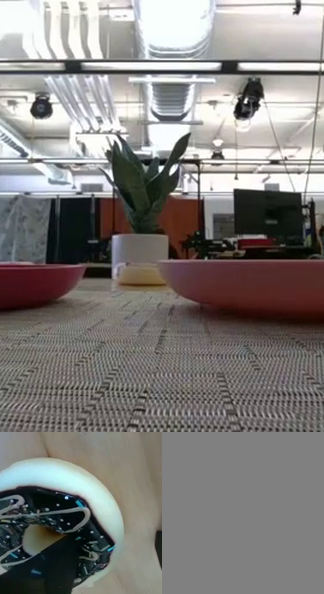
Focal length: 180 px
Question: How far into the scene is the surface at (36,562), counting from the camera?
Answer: 0.068 metres.

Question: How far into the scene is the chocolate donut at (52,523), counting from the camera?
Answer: 0.088 metres.

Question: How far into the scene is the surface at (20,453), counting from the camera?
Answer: 0.101 metres.

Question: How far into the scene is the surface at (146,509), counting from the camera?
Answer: 0.093 metres.

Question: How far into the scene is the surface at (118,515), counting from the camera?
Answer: 0.091 metres.

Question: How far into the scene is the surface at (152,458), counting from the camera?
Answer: 0.079 metres.

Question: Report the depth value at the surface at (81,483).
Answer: 0.082 metres.

